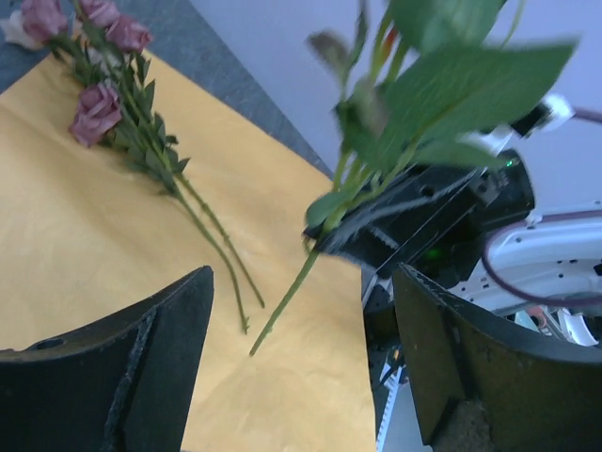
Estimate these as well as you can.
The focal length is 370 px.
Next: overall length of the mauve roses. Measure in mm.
About 77 mm.
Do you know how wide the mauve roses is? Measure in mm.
About 47 mm.
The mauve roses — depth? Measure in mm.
About 405 mm.
